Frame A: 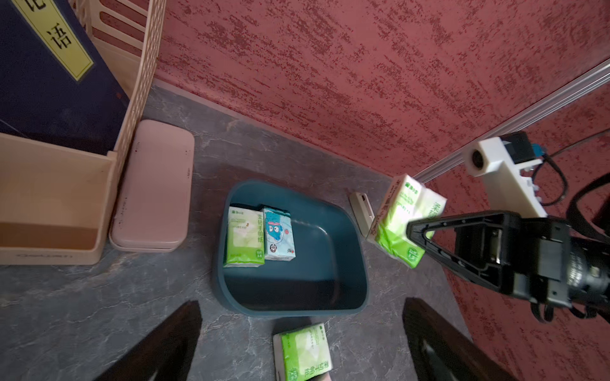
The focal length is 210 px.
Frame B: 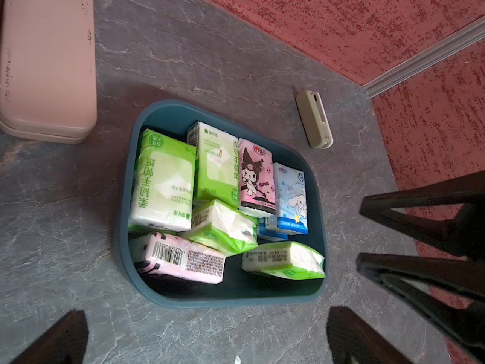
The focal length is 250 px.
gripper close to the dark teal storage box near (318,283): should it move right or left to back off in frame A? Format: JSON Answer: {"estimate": "left"}
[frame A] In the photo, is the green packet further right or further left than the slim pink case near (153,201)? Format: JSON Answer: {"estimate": "right"}
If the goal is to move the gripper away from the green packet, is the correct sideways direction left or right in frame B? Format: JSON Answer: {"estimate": "left"}
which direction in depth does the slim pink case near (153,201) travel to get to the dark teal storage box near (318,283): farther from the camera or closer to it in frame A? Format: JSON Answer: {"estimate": "farther"}
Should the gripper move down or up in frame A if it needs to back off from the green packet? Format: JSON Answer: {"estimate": "up"}
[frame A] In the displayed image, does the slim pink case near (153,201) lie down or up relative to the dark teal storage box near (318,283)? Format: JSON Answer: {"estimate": "up"}
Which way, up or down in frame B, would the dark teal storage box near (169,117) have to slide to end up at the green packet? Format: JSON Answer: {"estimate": "down"}
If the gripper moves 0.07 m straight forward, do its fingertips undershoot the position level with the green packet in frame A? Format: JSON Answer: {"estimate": true}
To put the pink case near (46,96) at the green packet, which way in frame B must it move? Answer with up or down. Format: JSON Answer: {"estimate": "down"}
